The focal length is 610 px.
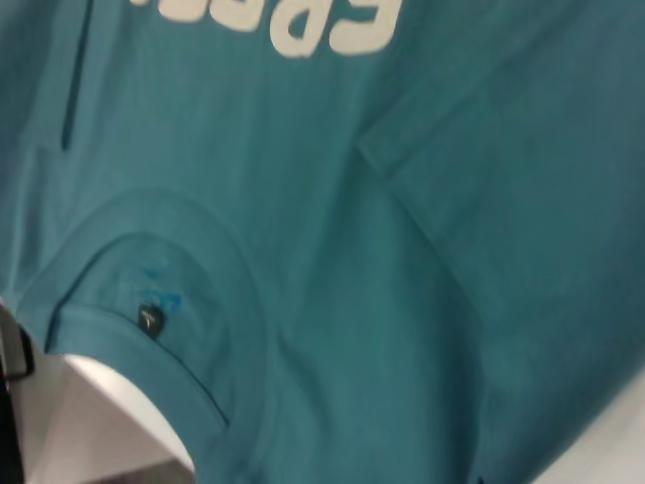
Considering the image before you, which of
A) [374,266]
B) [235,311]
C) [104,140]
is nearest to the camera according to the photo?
[374,266]

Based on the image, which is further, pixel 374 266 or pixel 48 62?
pixel 48 62

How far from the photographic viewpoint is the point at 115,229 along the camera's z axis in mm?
367

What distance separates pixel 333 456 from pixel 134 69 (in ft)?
0.80

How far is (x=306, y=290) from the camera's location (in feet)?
0.99

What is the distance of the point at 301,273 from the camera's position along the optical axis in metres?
0.30

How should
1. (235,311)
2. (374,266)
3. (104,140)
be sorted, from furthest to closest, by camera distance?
(104,140) → (235,311) → (374,266)

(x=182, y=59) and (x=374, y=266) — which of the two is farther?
(x=182, y=59)

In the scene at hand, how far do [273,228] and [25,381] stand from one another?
0.53 meters

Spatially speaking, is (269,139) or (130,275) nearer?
(269,139)

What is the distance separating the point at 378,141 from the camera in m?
0.28

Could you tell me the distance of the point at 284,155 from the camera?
31.0 cm

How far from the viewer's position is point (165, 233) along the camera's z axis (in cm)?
34.7

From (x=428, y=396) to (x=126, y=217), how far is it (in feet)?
0.67

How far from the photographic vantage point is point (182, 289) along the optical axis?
343 mm

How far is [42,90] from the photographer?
1.319 ft

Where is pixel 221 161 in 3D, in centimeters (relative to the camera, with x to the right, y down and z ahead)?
(-5.8, -4.5, 33.0)

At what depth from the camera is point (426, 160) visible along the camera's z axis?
26.9cm

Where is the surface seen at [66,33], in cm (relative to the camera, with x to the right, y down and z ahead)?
(-16.5, -13.2, 38.8)

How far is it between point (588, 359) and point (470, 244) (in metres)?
0.07

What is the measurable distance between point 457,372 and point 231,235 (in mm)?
138

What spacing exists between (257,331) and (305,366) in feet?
0.11

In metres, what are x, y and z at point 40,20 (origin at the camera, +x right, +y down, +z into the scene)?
(-0.186, -0.145, 0.399)
